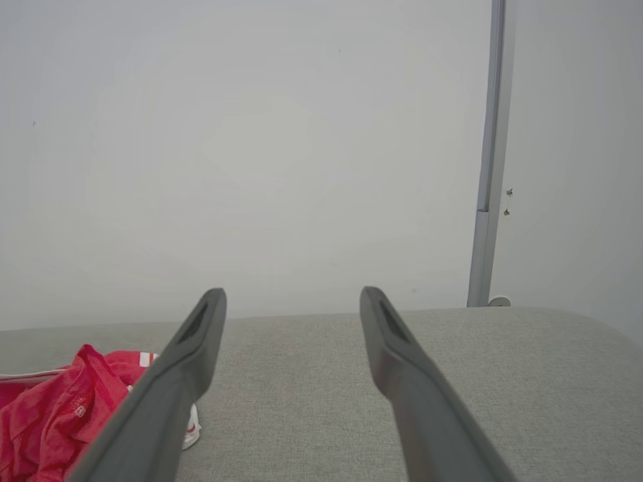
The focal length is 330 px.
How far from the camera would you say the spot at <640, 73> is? About 62.2 centimetres
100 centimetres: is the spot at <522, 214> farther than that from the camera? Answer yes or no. No
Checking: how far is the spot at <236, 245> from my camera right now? About 62.7 centimetres
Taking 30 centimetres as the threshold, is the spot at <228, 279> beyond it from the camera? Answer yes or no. Yes
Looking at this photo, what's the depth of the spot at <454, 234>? About 64.5 centimetres
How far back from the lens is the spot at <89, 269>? About 62.3 centimetres
